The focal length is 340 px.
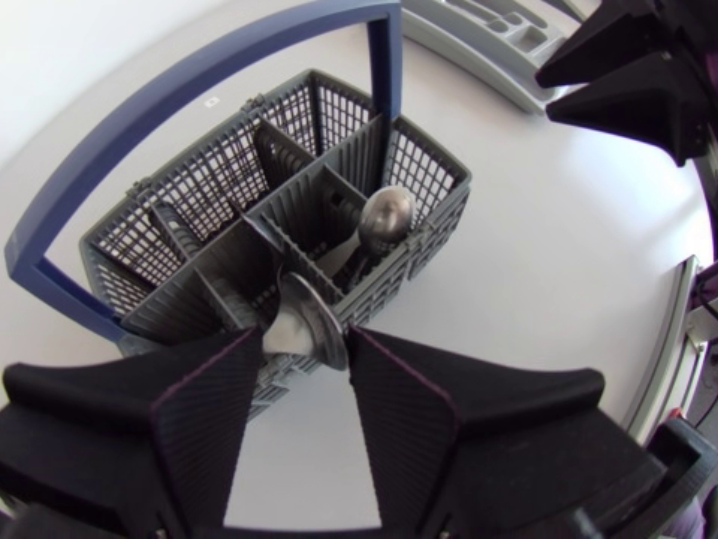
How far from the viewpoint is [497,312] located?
0.29 meters

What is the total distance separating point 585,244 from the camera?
319 millimetres

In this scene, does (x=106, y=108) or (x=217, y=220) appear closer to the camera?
(x=217, y=220)

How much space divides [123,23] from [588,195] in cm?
75.9

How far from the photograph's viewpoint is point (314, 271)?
174 mm

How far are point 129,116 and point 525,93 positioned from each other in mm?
428

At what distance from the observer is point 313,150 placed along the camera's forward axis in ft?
0.93

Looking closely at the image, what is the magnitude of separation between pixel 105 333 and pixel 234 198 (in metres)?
0.15

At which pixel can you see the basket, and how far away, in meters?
[425, 180], 0.236 meters

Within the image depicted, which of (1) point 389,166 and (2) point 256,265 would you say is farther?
(1) point 389,166

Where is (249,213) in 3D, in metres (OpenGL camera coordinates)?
(-0.062, 0.032, -0.184)

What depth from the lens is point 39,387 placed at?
0.03m

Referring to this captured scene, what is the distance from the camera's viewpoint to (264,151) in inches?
9.12

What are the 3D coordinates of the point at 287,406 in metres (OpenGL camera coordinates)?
(-0.054, -0.111, -0.254)

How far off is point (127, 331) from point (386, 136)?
21.0cm

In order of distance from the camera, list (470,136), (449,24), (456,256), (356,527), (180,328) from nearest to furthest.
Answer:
(180,328)
(356,527)
(456,256)
(470,136)
(449,24)

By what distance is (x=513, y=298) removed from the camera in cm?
29.5

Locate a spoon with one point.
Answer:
[310, 318]

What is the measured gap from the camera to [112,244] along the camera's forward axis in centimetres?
18.7
